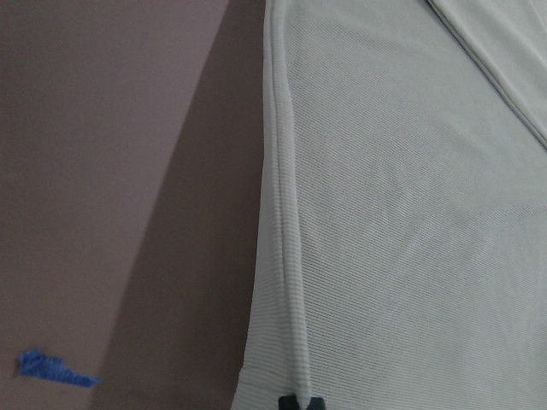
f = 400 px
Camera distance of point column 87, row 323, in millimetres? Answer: 199 mm
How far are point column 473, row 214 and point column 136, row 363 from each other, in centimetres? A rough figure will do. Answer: 30 cm
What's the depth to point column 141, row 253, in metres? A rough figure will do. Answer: 0.21 m
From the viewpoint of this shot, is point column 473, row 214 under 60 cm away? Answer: Yes
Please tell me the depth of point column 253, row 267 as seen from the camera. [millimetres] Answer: 246 mm
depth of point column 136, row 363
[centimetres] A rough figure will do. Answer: 21 cm
